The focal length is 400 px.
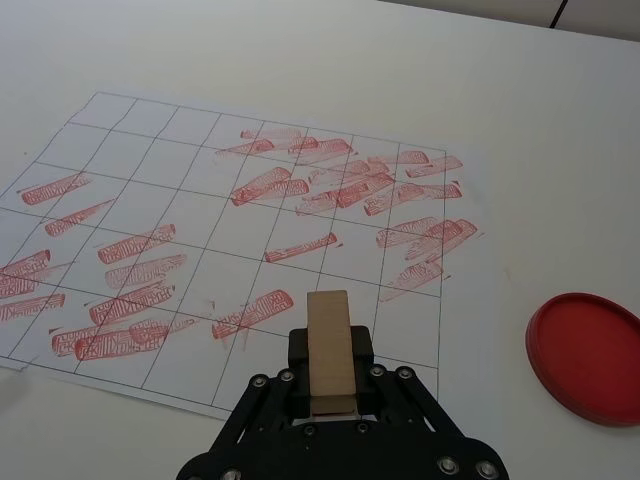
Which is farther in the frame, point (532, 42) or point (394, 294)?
point (532, 42)

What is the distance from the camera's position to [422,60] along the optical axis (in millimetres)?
330

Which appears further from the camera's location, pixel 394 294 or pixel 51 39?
pixel 51 39

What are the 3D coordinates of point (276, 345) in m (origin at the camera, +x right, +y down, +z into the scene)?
(-0.021, 0.051, 0.192)

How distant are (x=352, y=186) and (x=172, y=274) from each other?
12.0 centimetres

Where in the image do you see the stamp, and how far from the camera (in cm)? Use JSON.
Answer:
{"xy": [330, 352], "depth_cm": 15.8}

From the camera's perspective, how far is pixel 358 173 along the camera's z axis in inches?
10.18

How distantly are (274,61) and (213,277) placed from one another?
200 mm

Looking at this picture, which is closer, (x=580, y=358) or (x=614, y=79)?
(x=580, y=358)

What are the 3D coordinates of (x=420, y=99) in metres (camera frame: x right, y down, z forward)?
(0.079, -0.109, 0.304)

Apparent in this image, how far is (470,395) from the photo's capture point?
18.3cm

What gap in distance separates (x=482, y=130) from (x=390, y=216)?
11.3 cm

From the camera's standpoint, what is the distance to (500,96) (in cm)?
31.0

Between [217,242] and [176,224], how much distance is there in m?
0.03

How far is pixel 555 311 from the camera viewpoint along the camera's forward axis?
0.20 meters

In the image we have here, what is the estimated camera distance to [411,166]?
26.5 cm

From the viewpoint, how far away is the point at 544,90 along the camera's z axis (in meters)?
0.32

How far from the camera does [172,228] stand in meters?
0.23
